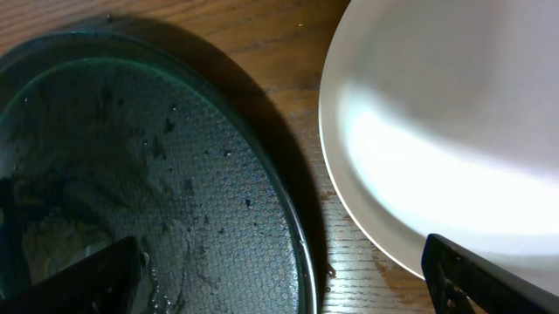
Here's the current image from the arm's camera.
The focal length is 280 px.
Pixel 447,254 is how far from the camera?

0.082 m.

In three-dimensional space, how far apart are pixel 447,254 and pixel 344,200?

0.071 m.

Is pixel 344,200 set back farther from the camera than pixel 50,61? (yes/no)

No.

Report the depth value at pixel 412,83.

0.152 m.

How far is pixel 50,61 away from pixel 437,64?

0.265 m.

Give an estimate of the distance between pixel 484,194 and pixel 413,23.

0.099 m.

